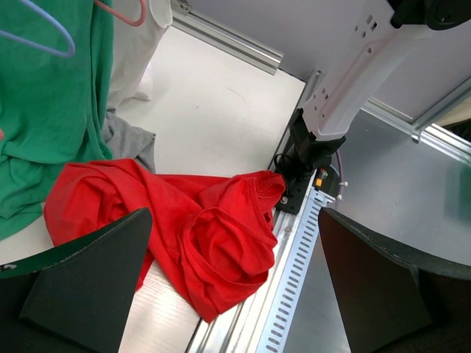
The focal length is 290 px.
Tell me which way, left or right, the TCP should go for the grey garment @ (129, 143). Left
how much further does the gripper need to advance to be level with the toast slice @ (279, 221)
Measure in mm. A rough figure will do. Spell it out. Not in frame
Give the pixel coordinates of the red garment. (213, 235)
